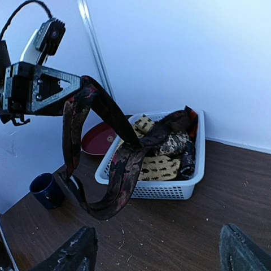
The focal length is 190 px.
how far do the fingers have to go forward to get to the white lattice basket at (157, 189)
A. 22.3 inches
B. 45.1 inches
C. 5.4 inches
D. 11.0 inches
D

